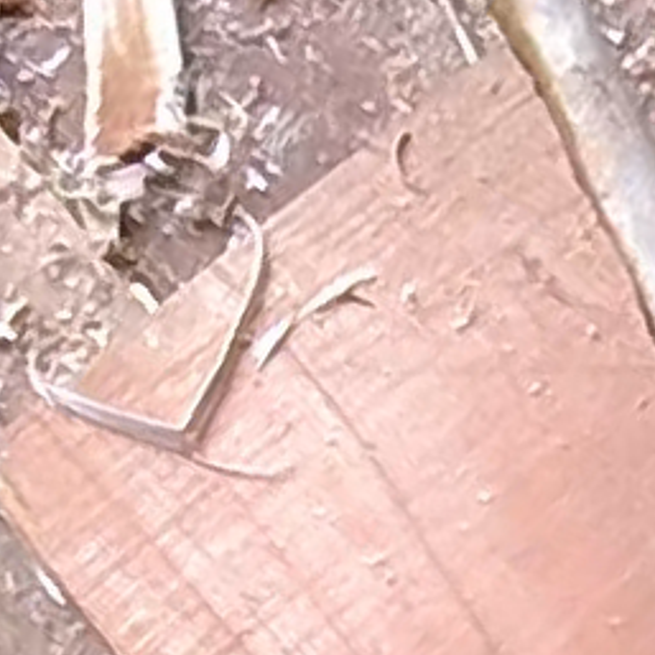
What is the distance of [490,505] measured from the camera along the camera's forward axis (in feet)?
1.16

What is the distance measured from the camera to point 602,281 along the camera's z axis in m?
0.38

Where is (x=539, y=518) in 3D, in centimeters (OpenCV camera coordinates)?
(5.1, 4.6, 35.0)

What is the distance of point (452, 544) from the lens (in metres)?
0.35

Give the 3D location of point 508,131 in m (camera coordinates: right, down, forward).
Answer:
(0.050, -0.054, 0.411)

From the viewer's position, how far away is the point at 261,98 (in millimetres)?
577

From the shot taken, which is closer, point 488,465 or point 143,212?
point 488,465

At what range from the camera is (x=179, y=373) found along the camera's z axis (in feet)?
1.24

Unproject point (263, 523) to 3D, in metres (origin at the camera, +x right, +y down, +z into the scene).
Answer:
(-0.016, 0.048, 0.355)

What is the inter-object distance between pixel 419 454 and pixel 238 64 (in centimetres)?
26.3

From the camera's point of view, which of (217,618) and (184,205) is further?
(184,205)

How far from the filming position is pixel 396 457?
361mm

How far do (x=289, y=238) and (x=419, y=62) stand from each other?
207 millimetres

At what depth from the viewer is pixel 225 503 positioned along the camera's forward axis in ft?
1.18

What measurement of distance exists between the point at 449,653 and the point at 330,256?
4.52 inches

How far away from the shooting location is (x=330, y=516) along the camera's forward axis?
0.35 m

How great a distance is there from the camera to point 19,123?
574mm

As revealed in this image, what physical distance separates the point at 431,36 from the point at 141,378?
0.849 feet

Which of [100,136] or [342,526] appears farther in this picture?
[100,136]

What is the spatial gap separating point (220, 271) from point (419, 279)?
5.4 cm

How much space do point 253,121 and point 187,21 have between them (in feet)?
0.16
